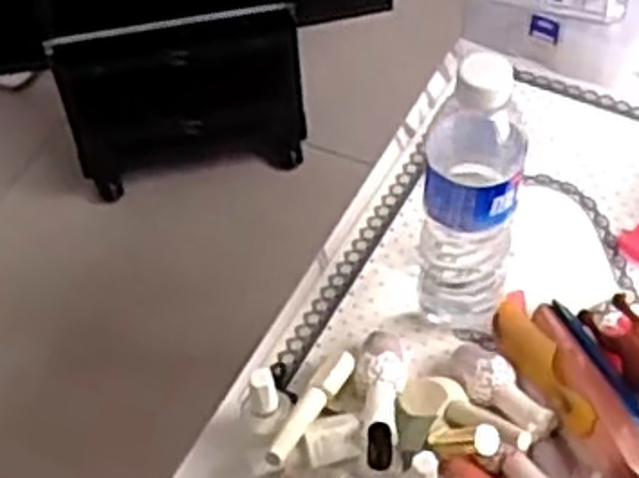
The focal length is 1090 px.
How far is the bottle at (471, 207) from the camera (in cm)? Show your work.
Endpoints: (490, 51), (450, 328)
Real span ≈ 18.2 cm
Apparent span = √((490 - 450)² + (328 - 51)²) = 280 px
Depth = focal length · real span / apparent span = 1090 · 18.2 / 280 = 70.8 cm
